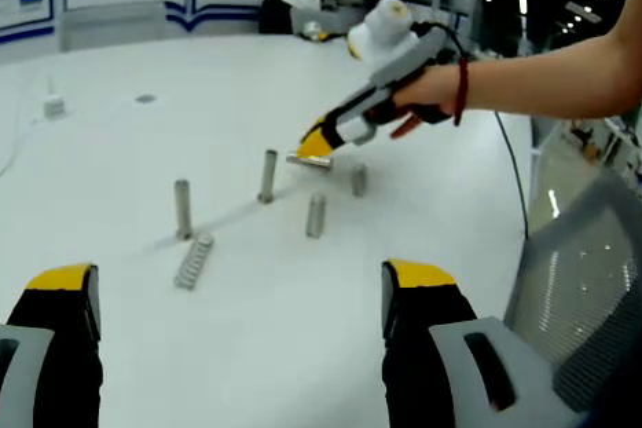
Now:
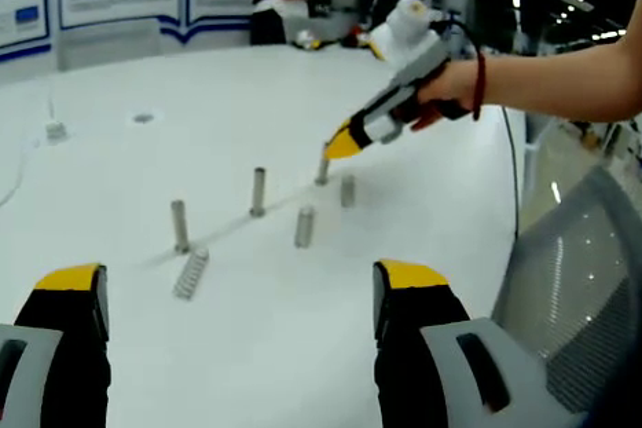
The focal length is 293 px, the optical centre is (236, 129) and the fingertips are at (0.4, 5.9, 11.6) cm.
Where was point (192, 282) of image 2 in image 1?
[194, 271]
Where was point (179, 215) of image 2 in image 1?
[183, 197]
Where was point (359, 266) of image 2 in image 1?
[366, 259]
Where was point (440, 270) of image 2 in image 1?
[448, 270]
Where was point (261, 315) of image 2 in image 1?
[269, 310]
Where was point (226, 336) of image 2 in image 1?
[230, 331]
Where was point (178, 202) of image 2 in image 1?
[182, 183]
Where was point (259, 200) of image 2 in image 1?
[268, 185]
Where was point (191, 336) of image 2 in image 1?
[193, 331]
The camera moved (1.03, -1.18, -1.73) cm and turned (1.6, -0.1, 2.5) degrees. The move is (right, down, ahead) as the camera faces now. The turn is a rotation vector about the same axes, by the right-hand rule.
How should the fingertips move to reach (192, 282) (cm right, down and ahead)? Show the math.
Match in image 1: (194, 271)
Lens distortion: too large to triangulate
Estimated depth ≈ 22.2 cm
Right of the camera ≈ -3.8 cm
Down from the camera ≈ 13.0 cm
Offset = (right, down, depth) - fingertips = (-3.8, 13.0, 22.2) - (0.4, 5.9, 11.6) = (-4.2, 7.1, 10.6) cm
Would the fingertips close on that exact spot? no
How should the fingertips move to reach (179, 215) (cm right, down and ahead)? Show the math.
Match in image 1: (183, 197)
Lens distortion: small
Without the rotation = (183, 197) rotated by (-1.6, 0.1, -2.5) degrees = (186, 208)
Disparity in x = 186 - 179 = 7 px, too small to triangulate
Estimated depth ≈ 23.9 cm
Right of the camera ≈ -4.9 cm
Down from the camera ≈ 7.3 cm
Offset = (right, down, depth) - fingertips = (-4.9, 7.3, 23.9) - (0.4, 5.9, 11.6) = (-5.3, 1.4, 12.3) cm
Would the fingertips close on that exact spot? no
